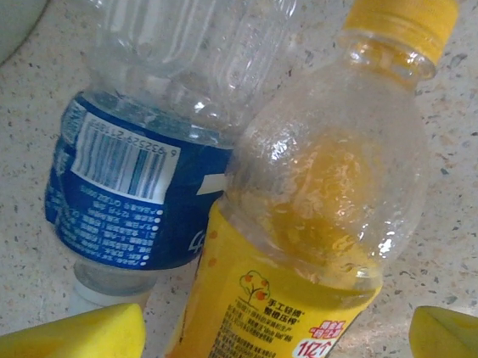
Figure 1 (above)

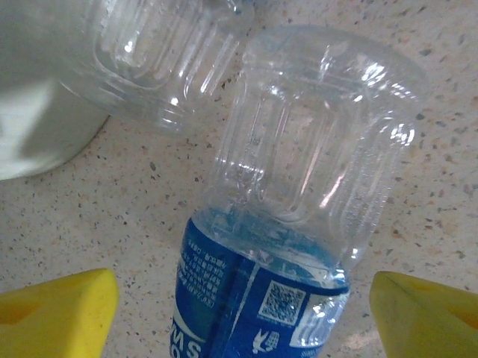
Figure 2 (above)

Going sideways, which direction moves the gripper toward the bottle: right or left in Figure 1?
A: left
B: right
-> A
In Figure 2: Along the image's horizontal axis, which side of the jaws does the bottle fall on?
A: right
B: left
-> A
